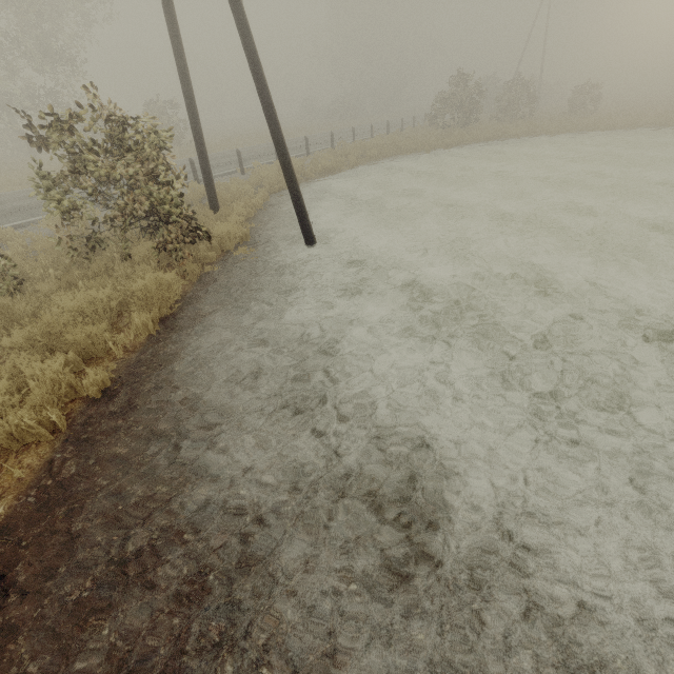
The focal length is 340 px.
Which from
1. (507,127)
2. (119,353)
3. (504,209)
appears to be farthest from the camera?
(507,127)

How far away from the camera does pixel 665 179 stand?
12.1m

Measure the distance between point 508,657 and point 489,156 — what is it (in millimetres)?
20831

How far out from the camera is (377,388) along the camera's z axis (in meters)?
4.23

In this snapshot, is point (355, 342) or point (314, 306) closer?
point (355, 342)

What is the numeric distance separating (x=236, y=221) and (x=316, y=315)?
17.5 ft

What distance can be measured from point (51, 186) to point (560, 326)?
9057 mm

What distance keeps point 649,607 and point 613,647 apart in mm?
441

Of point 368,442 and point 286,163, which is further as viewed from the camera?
point 286,163

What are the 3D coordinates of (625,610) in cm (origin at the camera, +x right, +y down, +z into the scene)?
(200, 190, 235)

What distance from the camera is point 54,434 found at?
379 cm

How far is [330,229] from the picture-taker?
9.38 metres

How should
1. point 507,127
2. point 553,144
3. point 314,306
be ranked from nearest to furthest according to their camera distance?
point 314,306
point 553,144
point 507,127

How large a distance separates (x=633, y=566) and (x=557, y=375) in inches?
87.1

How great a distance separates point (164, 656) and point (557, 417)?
4.09 metres

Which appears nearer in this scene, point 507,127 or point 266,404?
point 266,404

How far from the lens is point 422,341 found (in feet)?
16.4

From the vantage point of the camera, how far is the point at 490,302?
5.84 m

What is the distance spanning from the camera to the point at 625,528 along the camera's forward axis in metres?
2.79

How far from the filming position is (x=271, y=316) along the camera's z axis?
572 centimetres

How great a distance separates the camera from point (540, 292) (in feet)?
19.9

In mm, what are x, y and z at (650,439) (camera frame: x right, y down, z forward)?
(3230, 1059, 3475)

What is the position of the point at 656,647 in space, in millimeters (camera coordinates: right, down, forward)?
(2073, 2011, 2186)
